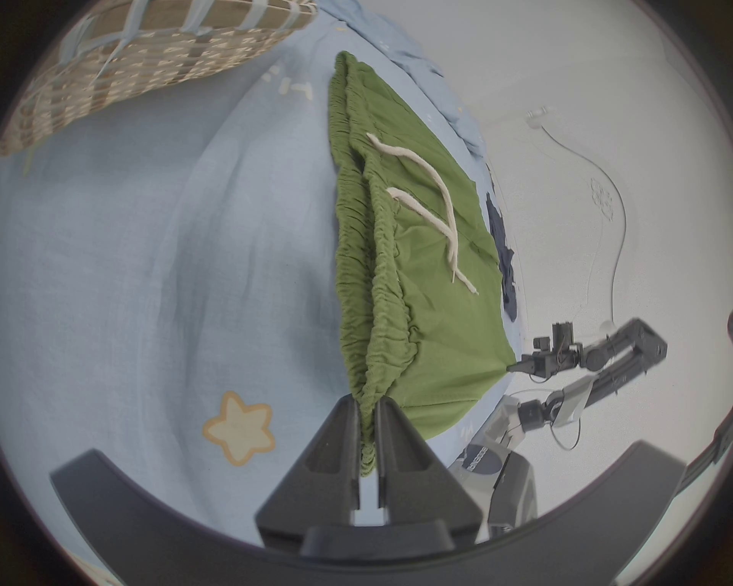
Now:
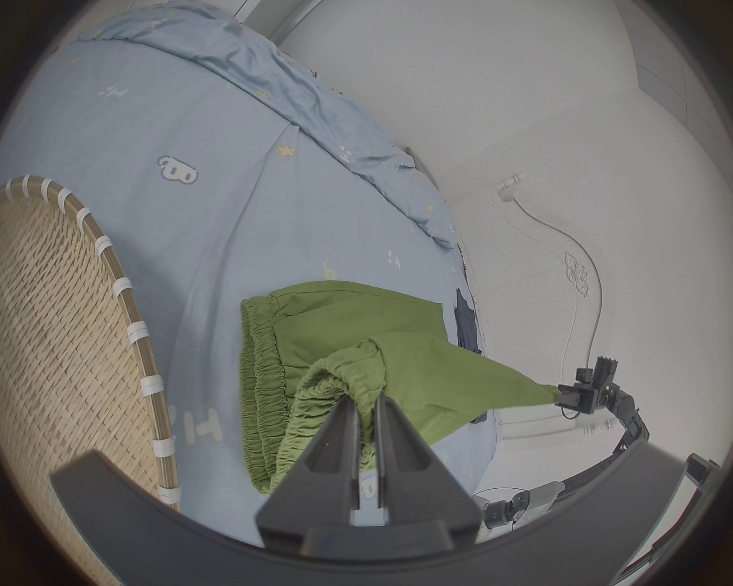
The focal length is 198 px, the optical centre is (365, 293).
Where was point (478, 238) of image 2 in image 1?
[507, 159]
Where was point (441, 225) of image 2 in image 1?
[471, 129]
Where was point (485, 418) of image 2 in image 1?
[514, 314]
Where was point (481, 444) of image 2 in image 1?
[511, 342]
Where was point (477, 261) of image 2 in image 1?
[505, 181]
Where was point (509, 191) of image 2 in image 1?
[537, 120]
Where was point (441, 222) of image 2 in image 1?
[471, 127]
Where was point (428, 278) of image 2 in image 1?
[460, 159]
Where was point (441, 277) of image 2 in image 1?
[472, 171]
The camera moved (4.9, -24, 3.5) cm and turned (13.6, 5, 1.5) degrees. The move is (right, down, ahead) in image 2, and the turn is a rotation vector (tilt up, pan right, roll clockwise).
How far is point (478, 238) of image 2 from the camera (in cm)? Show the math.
In image 1: (507, 159)
Lens distortion: too large to triangulate
Depth ≈ 105.5 cm
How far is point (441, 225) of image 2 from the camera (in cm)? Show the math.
In image 1: (471, 129)
Lens distortion: too large to triangulate
Depth ≈ 74.2 cm
